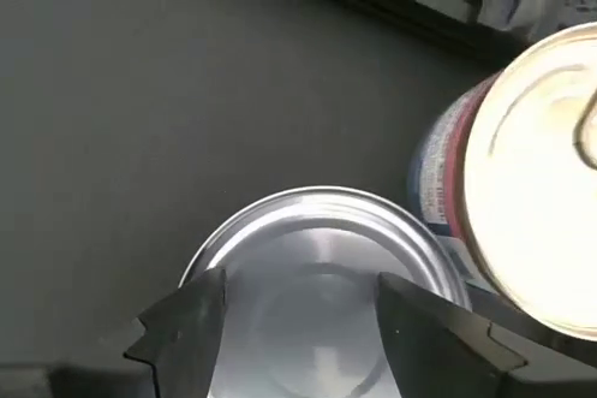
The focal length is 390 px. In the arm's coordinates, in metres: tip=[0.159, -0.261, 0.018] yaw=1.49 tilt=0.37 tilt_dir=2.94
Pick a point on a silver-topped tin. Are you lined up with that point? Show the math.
Silver-topped tin: at (318, 301)
Where the gripper would land: (305, 284)
Error right in the picture ≈ 0.003 m
Error up in the picture ≈ -0.004 m
Picture right, in the arm's axes = (cos(yaw), sin(yaw)) = (cos(1.49), sin(1.49)) = (0.081, 0.997)
Picture up, in the arm's axes = (-sin(yaw), cos(yaw)) = (-0.997, 0.081)
Move = error right × picture right + error up × picture up = 0.003 × (0.081, 0.997) + (-0.004) × (-0.997, 0.081) = (0.004, 0.003) m
Goal = tip + move = (0.159, -0.261) + (0.004, 0.003) = (0.163, -0.258) m
Distance to move = √(0.004² + 0.003²) = 0.005 m
Lined up (within 0.02 m)? 0.005 < 0.02, so yes
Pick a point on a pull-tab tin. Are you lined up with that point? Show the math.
Pull-tab tin: at (565, 180)
Where the gripper would land: (305, 284)
Error right in the picture ≈ 0.060 m
Error up in the picture ≈ 0.028 m
Picture right, in the arm's axes = (cos(yaw), sin(yaw)) = (cos(1.49), sin(1.49)) = (0.081, 0.997)
Picture up, in the arm's axes = (-sin(yaw), cos(yaw)) = (-0.997, 0.081)
Move = error right × picture right + error up × picture up = 0.060 × (0.081, 0.997) + 0.028 × (-0.997, 0.081) = (-0.023, 0.062) m
Goal = tip + move = (0.159, -0.261) + (-0.023, 0.062) = (0.136, -0.199) m
Distance to move = √((-0.023)² + 0.062²) = 0.066 m
Lined up (within 0.02 m)? 0.066 ≥ 0.02, so no
